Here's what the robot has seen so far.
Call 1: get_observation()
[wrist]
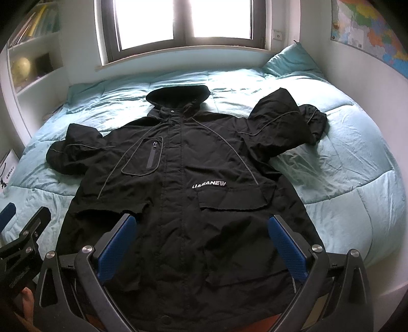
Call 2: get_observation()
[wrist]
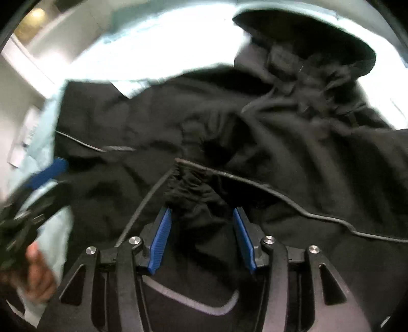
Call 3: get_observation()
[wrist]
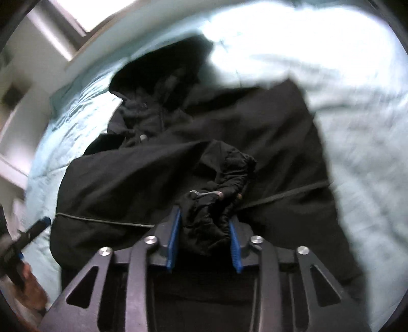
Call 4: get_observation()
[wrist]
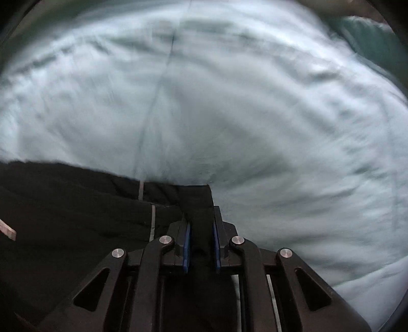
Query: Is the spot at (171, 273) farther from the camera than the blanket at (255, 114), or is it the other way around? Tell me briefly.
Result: The blanket at (255, 114) is the farther one.
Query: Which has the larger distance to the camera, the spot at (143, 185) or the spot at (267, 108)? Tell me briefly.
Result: Looks like the spot at (267, 108).
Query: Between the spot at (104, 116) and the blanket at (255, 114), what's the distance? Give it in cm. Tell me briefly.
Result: The distance is about 16.9 cm.
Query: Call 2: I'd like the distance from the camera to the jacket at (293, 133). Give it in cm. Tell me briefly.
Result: I'd say 13.8 cm.
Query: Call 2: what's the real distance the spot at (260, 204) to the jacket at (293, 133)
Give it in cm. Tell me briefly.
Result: I'd say 8.0 cm.
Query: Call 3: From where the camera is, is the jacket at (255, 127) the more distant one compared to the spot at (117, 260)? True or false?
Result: true
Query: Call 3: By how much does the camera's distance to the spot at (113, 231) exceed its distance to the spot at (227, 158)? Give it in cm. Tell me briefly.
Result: 2.2 cm more distance.
